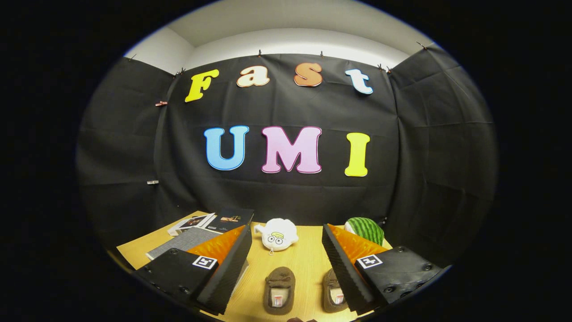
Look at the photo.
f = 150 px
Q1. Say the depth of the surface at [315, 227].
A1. Depth: 28.0in.

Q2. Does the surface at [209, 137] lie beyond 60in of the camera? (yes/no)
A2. no

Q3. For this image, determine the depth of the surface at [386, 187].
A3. About 34.0in from the camera.

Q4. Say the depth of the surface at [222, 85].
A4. Depth: 33.1in.

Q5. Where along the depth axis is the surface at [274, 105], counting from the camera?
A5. Maybe 33.2in.

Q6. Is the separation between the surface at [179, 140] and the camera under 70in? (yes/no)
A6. yes

